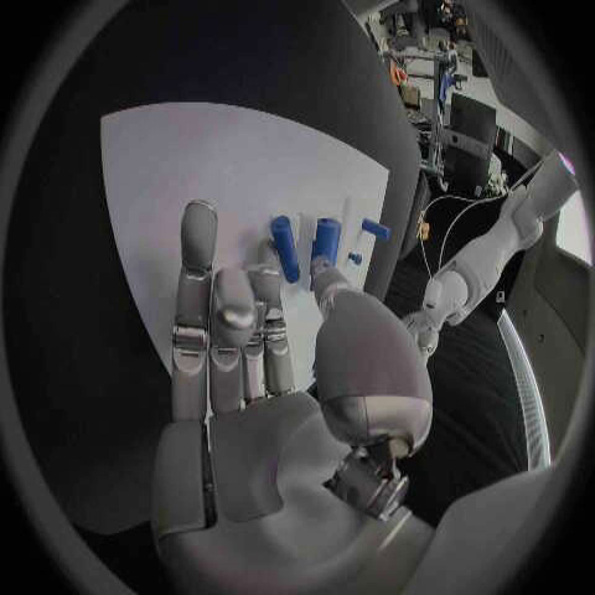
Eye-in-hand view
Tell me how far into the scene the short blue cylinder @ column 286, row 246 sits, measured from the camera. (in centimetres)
13.4 cm

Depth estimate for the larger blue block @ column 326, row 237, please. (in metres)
0.150 m

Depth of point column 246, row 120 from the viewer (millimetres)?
87 mm

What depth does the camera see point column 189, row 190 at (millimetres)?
83 mm

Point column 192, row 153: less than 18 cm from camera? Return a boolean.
True

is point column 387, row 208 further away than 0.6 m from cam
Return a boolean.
False

